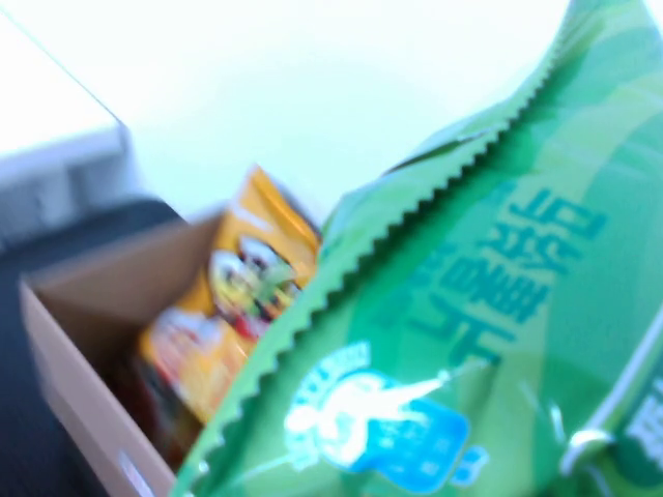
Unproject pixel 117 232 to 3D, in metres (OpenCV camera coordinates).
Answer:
(-0.231, -0.032, 0.688)

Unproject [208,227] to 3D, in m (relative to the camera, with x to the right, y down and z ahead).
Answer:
(-0.100, -0.029, 0.520)

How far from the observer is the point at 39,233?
667 mm

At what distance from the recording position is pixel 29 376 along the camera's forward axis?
21.45 inches

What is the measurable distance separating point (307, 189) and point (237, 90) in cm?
10.7

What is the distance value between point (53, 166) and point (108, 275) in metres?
0.258

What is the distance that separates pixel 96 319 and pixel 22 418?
0.373 ft

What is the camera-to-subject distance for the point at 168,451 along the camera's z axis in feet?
1.452

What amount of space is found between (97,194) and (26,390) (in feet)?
0.951

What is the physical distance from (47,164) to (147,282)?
24.5 cm

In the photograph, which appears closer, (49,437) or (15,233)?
(49,437)

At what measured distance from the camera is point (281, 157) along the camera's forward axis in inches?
21.12

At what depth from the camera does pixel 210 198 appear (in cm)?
65.6

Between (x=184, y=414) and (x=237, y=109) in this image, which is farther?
(x=237, y=109)

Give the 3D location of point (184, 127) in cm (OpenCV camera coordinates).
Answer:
(-14.5, -13.5, 63.2)

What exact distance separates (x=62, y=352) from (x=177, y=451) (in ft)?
0.341

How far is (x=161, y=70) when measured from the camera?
0.611m

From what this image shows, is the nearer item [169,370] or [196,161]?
[169,370]

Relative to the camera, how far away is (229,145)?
585 mm

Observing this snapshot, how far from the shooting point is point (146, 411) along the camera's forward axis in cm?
46.1

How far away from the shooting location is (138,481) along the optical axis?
39.3 centimetres
